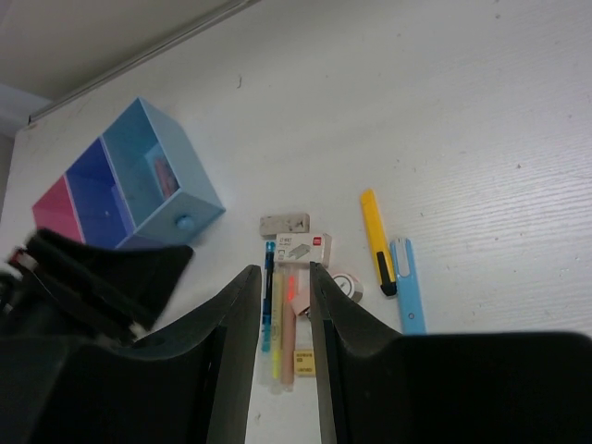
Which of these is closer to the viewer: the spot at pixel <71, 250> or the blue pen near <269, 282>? spot at pixel <71, 250>
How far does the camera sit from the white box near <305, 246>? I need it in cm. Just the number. 35.6
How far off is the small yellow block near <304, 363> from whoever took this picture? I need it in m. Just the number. 0.332
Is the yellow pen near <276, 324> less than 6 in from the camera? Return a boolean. false
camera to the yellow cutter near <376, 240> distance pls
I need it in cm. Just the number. 33.3
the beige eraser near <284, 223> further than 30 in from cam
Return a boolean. false
